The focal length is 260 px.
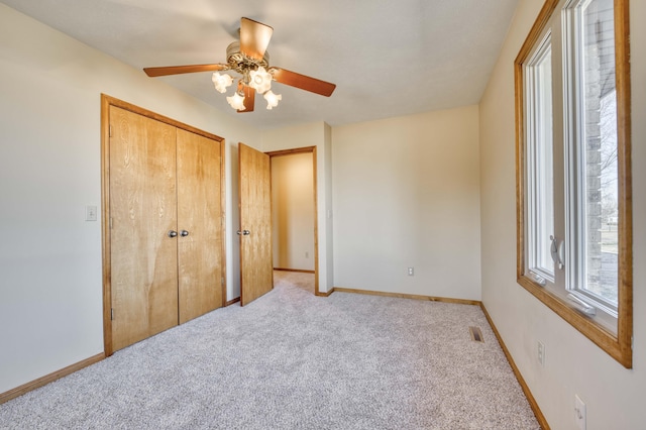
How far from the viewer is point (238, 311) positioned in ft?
9.89

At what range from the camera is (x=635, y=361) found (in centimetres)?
73

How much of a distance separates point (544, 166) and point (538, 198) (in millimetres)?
193

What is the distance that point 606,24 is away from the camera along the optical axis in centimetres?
98

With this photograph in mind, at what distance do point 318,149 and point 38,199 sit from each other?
9.00 feet

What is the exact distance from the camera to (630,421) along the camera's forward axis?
74 cm

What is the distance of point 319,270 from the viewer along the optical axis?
142 inches

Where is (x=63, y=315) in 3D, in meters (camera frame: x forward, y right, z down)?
(1.82, -1.83, 0.71)

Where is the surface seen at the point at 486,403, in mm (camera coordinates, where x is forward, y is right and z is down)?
(1497, 942, 1088)

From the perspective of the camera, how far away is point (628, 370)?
0.75 meters

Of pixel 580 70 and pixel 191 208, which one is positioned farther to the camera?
pixel 191 208

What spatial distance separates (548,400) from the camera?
4.15 ft

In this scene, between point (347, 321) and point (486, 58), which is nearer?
point (486, 58)

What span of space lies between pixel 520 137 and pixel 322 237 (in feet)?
8.04

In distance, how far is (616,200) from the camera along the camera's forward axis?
89 cm

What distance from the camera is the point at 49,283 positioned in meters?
1.77

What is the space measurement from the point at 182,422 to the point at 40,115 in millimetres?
2146

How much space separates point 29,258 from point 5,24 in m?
1.46

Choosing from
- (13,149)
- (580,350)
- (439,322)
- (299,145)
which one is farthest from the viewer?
(299,145)

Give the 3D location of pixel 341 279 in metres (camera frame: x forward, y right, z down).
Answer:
(3.81, 0.27, 0.94)

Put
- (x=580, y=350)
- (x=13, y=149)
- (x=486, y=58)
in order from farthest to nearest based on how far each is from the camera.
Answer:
(x=486, y=58) → (x=13, y=149) → (x=580, y=350)

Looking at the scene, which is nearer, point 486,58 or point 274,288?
point 486,58

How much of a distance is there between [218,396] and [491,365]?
1.87m
